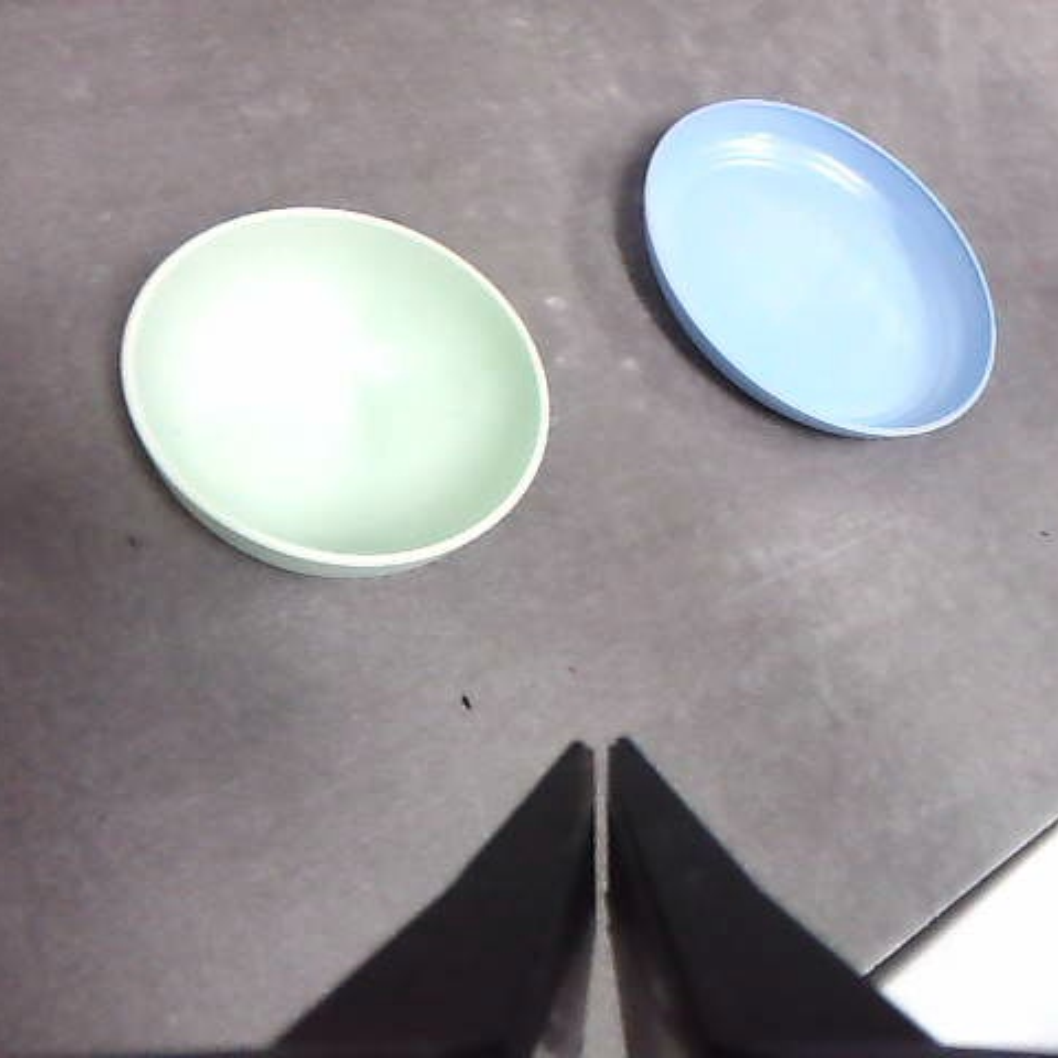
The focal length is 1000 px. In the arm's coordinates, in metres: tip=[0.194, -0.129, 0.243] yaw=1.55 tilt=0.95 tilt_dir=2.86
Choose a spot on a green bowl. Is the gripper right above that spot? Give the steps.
Green bowl: at (333, 386)
Going straight down, the gripper lands at: (362, 991)
Gap right in the image ≈ -0.038 m
Gap up in the image ≈ 0.208 m
Image right, in the arm's axes = (cos(yaw), sin(yaw)) = (cos(1.55), sin(1.55)) = (0.021, 1.000)
Image up, in the arm's axes = (-sin(yaw), cos(yaw)) = (-1.000, 0.021)
Move = gap right × image right + gap up × image up = -0.038 × (0.021, 1.000) + 0.208 × (-1.000, 0.021) = (-0.209, -0.034) m
Target = tip + move = (0.194, -0.129) + (-0.209, -0.034) = (-0.015, -0.163) m
Length of the move = √((-0.209)² + (-0.034)²) = 0.212 m
Lined up (within 0.02 m)? 0.212 ≥ 0.02, so no
